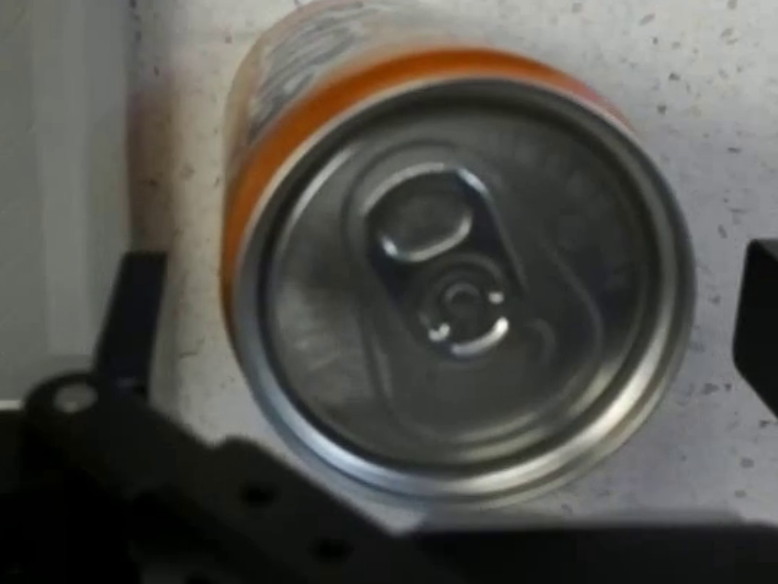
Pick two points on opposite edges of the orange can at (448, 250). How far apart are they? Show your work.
Actual size ~ 5.5 cm
Edges: (222, 243), (692, 258)
Apparent size = sqrt((692 - 222)**2 + (258 - 243)**2) = 470 px
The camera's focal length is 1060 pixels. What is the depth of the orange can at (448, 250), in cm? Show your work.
Depth = focal length * actual size / apparent size = 1060 * 5.5 / 470 = 12.4 cm
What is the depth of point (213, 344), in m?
0.23
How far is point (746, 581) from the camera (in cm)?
8.7
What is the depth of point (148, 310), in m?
0.14
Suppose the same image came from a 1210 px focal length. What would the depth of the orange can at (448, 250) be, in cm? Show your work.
Depth = focal length * actual size / apparent size = 1210 * 5.5 / 470 = 14.2 cm
